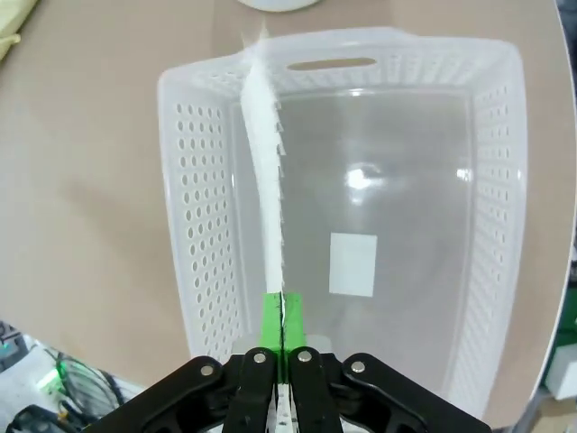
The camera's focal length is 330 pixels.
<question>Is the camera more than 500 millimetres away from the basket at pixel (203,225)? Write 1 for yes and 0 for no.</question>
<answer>0</answer>
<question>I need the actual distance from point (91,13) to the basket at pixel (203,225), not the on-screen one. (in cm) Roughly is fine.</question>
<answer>About 30 centimetres</answer>
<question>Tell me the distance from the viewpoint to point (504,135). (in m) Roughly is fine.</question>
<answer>About 0.15 metres</answer>
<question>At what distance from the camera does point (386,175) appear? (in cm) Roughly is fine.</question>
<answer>About 23 centimetres</answer>
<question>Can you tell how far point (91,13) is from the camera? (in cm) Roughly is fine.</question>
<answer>About 27 centimetres</answer>
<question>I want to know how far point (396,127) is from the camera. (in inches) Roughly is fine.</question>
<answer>About 9 inches</answer>
